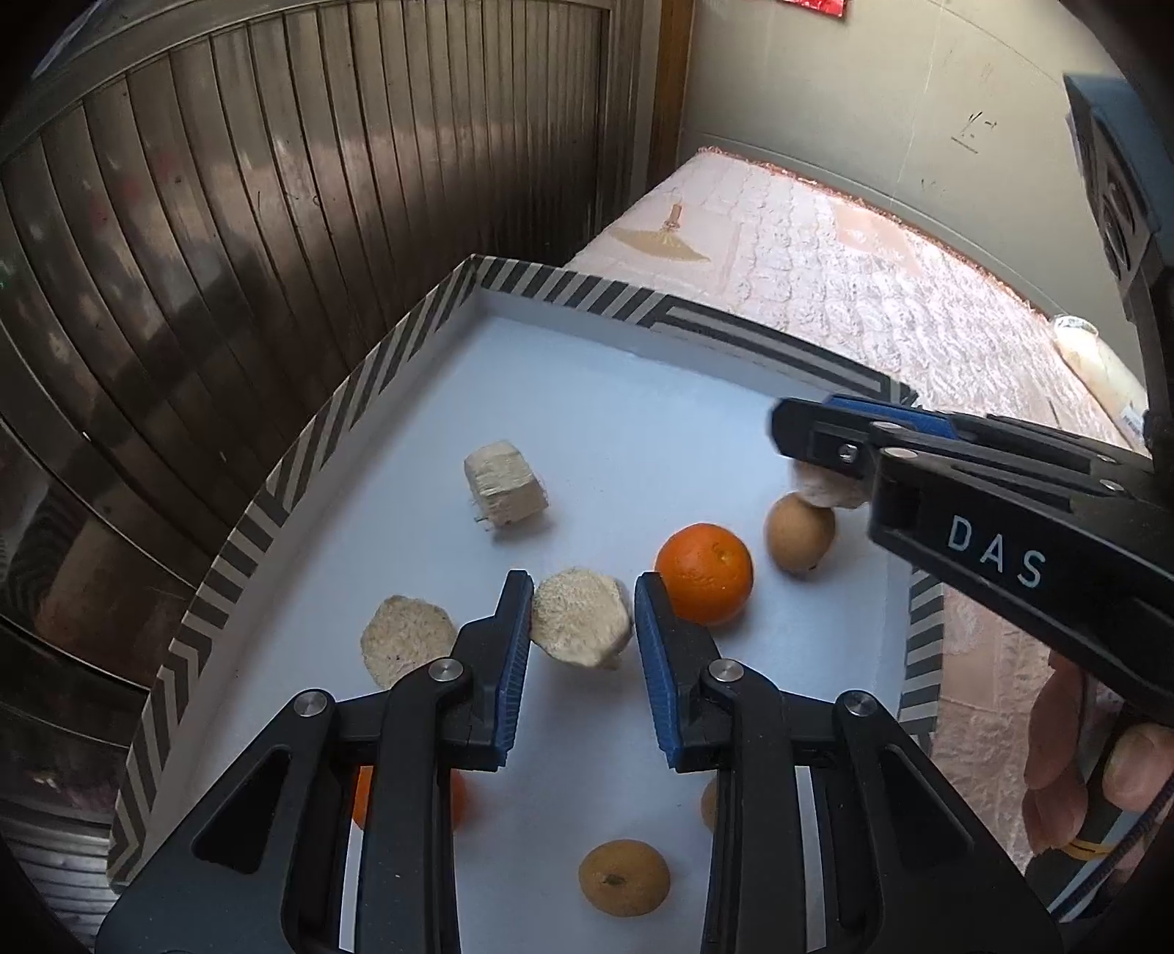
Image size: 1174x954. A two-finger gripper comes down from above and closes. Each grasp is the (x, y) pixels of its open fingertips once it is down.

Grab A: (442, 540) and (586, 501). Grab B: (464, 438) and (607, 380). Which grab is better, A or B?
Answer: A

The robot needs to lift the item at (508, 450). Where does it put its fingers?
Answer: [[442, 512], [572, 486]]

